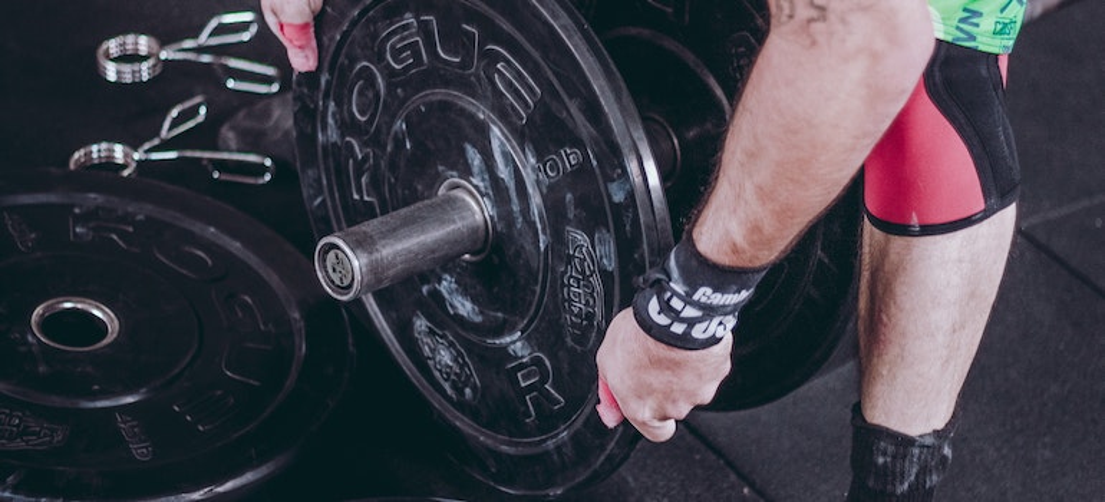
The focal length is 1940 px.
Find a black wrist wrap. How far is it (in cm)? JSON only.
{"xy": [692, 299], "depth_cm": 121.2}
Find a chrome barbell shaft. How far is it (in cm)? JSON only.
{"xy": [402, 244], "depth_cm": 132.6}
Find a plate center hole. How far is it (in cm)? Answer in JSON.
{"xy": [75, 324], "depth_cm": 152.5}
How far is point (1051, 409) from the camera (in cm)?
171.8
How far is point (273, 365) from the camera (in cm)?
151.0
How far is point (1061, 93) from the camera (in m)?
2.161
